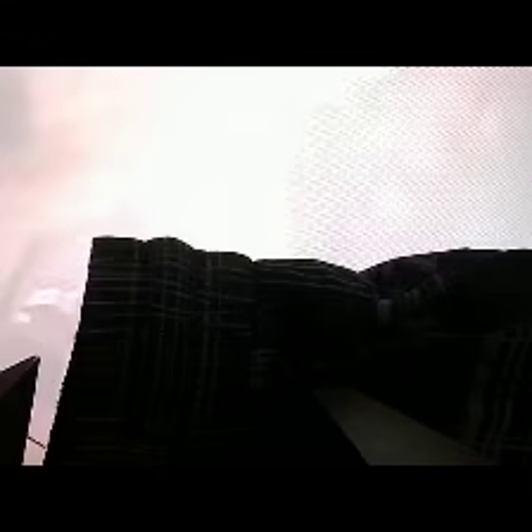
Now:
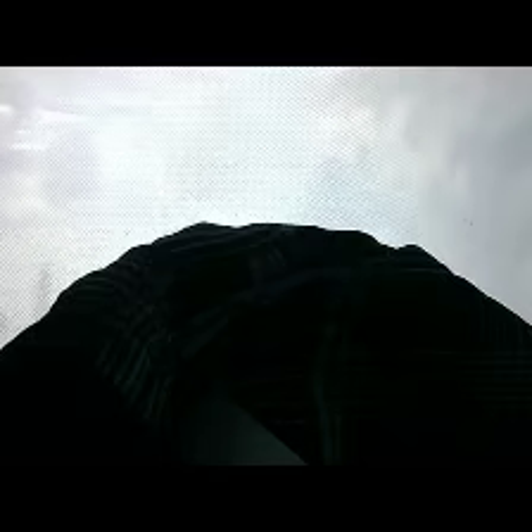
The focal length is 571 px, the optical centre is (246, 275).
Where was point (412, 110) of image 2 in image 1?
out of view
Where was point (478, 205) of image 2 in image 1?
out of view
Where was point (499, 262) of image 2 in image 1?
out of view
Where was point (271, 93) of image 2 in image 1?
out of view
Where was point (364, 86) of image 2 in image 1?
out of view
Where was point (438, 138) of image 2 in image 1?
out of view
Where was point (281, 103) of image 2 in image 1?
out of view
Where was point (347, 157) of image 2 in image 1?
out of view
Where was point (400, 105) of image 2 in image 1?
out of view
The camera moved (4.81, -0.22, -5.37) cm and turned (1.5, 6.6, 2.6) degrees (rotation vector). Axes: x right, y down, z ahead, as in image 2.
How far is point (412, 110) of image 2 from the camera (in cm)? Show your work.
Match in image 1: out of view, so can't triangulate
Estimated depth: about 23.5 cm
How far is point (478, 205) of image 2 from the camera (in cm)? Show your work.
Match in image 1: out of view, so can't triangulate
Estimated depth: about 23.1 cm
